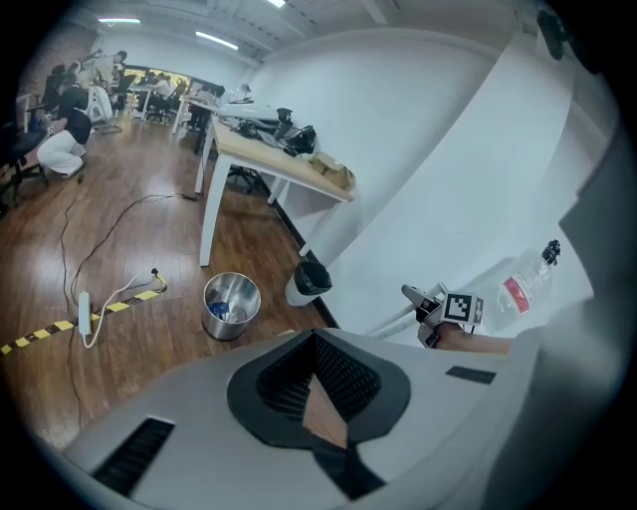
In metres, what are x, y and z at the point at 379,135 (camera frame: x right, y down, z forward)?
(0.514, -0.921, 0.974)

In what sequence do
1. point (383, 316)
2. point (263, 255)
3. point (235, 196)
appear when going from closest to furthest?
point (383, 316) < point (263, 255) < point (235, 196)

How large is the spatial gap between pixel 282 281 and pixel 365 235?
711 mm

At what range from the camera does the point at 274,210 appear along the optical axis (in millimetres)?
1832

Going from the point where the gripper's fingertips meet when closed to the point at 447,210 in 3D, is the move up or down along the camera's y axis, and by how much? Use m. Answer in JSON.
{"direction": "up", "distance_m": 0.252}

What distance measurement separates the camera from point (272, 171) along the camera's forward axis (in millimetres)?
653

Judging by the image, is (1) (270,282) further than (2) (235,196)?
No

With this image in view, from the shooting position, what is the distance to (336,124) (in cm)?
121.2

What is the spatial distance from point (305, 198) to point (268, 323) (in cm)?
122.4

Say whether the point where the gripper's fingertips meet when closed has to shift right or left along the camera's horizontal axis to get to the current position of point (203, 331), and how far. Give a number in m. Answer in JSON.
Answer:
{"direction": "left", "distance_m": 0.585}

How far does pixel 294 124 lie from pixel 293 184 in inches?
34.63

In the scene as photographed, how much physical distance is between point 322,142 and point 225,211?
119.5 centimetres

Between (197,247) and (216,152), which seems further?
(216,152)

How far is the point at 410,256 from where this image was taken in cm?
72.2

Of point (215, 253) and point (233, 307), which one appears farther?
point (215, 253)

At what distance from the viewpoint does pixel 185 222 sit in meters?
0.958

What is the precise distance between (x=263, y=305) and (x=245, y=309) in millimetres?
194

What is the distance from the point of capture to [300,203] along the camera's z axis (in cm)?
158.8

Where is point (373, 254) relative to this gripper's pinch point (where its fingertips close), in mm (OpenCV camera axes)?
(338, -33, 747)

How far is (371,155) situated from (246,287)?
4.187 feet

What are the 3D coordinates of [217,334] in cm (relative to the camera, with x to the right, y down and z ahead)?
(-46.8, 39.8, 59.0)

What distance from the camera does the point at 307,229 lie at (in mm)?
1535

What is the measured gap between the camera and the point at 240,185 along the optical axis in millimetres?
1797

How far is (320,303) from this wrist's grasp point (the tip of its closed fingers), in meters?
1.079

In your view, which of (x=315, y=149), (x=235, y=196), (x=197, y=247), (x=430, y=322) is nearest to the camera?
(x=430, y=322)

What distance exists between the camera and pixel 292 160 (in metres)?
0.862

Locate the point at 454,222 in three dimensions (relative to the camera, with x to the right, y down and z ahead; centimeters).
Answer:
(67.3, -13.8, 56.8)
